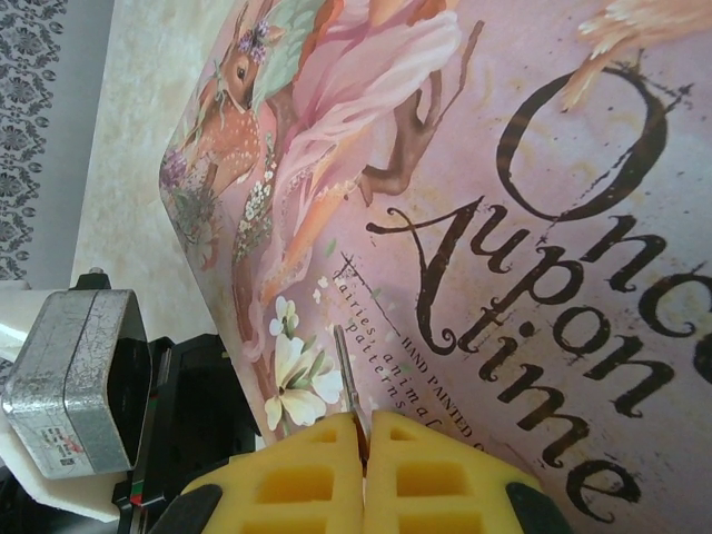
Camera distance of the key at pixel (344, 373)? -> 107 millimeters
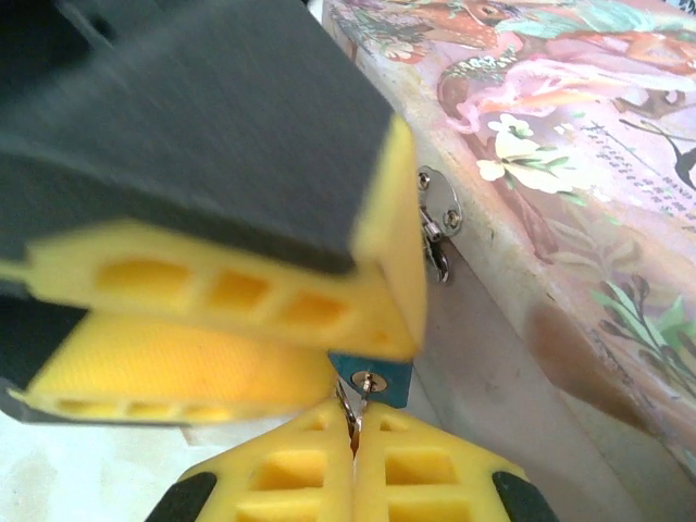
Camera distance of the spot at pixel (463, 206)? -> 101 millimeters
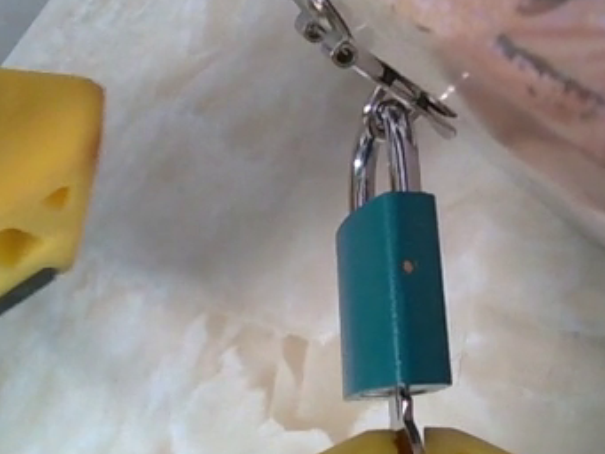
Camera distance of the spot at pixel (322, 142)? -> 211 millimeters
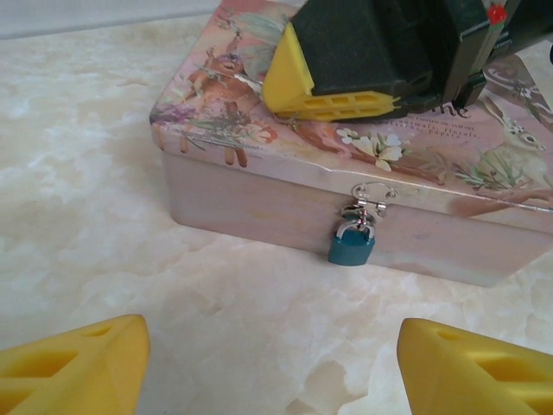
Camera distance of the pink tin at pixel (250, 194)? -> 197 millimeters
